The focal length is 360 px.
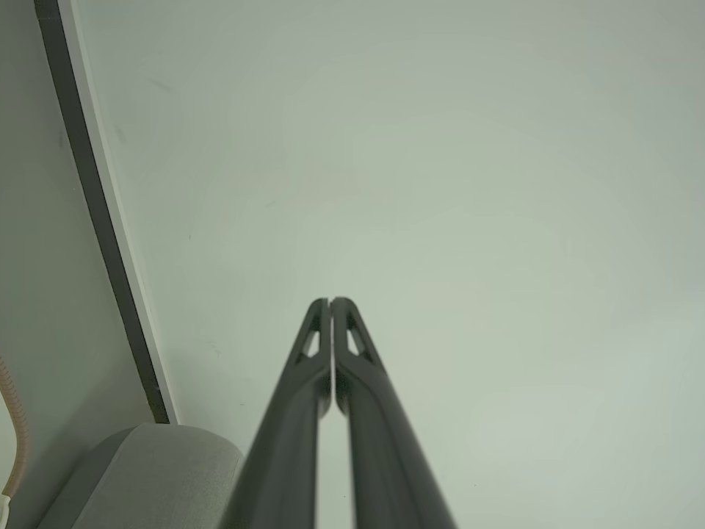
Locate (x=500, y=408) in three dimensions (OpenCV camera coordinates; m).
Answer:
(0.390, 0.381, 0.950)

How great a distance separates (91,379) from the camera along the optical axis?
0.688 metres

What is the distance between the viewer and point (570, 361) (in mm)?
887

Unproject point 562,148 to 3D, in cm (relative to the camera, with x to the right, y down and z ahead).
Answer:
(37.9, -20.9, 67.8)

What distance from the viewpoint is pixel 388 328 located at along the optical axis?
83.4 centimetres

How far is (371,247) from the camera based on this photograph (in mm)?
750

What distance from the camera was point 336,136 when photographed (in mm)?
657

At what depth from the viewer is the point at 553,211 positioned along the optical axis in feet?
2.389

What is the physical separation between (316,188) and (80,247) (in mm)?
486

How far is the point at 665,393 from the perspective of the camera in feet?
3.071

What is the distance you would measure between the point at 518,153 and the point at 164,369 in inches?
36.88

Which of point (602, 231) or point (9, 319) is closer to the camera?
point (9, 319)

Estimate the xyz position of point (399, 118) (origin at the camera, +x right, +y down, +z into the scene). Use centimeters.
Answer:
(8.2, -25.7, 64.9)

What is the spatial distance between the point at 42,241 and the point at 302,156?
483 mm

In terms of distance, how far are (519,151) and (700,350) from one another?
70.7 cm

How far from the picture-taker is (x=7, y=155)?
1.636ft

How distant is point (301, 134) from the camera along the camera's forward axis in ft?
2.144

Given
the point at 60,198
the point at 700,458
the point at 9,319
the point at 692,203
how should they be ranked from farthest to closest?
the point at 700,458 > the point at 692,203 > the point at 60,198 > the point at 9,319

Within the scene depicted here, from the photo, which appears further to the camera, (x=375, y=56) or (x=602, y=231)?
(x=602, y=231)

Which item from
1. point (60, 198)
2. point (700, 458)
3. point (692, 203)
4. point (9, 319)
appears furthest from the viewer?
point (700, 458)

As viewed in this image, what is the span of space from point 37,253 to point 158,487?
0.458 metres

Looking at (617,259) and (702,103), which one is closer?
(702,103)

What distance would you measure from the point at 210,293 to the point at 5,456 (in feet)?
1.516
